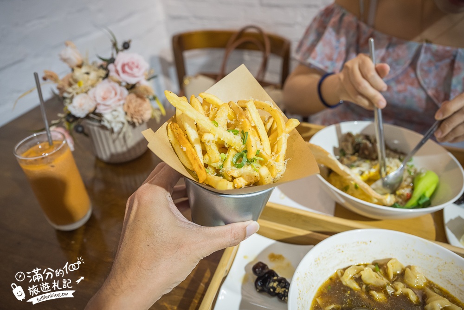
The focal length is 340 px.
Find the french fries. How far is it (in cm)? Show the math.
Position in the image: (229, 140)
Edge pixels: (169, 124), (284, 155)
Span in the image = sqrt((284 - 169)^2 + (155 - 124)^2) = 119 px
Real span ≈ 12.0 cm
Depth = focal length * real span / span in the image = 340 * 12.0 / 119 = 34.3 cm
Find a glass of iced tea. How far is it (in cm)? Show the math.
Position in the image: (54, 180)
Edge pixels: (33, 134), (77, 227)
Span in the image = sqrt((77 - 33)^2 + (227 - 134)^2) = 103 px
Real span ≈ 13.1 cm
Depth = focal length * real span / span in the image = 340 * 13.1 / 103 = 43.2 cm
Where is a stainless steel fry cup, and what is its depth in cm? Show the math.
Position in the image: (224, 205)
Edge pixels: (189, 203), (265, 205)
Span in the image = sqrt((265 - 189)^2 + (205 - 203)^2) = 76 px
Real span ≈ 7.7 cm
Depth = focal length * real span / span in the image = 340 * 7.7 / 76 = 34.4 cm
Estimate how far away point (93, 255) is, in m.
0.42
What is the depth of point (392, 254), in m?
0.40
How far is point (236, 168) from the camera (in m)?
0.33
